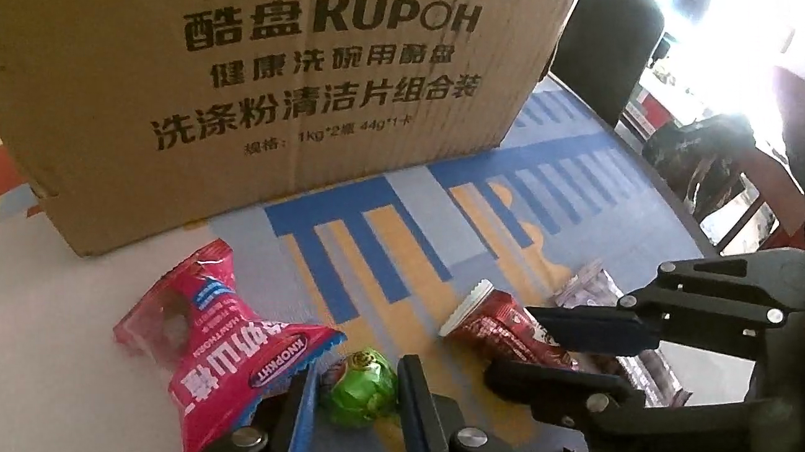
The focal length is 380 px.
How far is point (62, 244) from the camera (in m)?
0.140
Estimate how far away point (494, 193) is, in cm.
19.2
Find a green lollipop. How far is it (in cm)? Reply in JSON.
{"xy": [360, 384], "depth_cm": 10.6}
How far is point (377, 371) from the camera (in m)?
0.110
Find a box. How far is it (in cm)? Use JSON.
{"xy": [184, 34], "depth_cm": 8.2}
